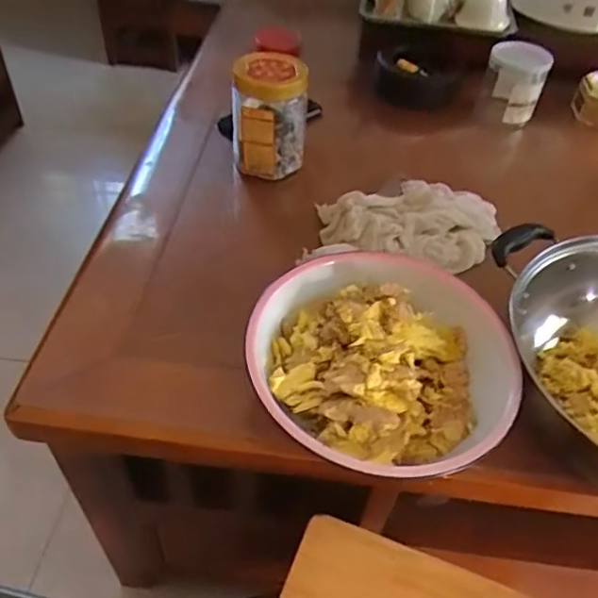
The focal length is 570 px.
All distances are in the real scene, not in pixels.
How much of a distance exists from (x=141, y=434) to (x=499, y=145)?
70.2 cm

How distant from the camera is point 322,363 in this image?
0.472m

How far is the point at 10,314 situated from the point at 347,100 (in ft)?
2.902

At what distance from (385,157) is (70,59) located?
4.144ft

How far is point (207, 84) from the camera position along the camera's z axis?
2.772 feet

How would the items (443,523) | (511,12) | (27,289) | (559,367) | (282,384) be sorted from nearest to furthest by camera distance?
(282,384) < (559,367) < (443,523) < (511,12) < (27,289)

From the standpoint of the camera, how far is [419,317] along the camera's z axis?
1.635 feet

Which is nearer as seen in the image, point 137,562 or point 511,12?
point 137,562

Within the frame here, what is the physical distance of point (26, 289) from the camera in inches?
51.04

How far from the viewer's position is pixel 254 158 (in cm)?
70.2

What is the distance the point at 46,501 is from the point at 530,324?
99.7 centimetres

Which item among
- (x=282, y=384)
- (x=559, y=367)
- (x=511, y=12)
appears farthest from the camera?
(x=511, y=12)

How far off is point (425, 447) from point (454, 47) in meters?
0.743

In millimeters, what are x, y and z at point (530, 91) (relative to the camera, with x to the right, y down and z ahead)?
(333, -299, 822)

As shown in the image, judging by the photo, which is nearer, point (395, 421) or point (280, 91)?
point (395, 421)

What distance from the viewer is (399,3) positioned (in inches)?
36.63

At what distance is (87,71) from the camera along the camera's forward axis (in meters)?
1.878

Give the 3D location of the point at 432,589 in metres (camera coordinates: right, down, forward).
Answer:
(0.095, 0.207, 0.406)

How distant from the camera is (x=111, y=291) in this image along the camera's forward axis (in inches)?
35.65

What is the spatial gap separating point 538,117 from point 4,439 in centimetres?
119.3

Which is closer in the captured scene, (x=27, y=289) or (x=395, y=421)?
(x=395, y=421)

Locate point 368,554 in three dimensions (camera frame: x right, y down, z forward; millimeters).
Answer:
(52, 190, 424)

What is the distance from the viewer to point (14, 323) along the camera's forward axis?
131.0 centimetres
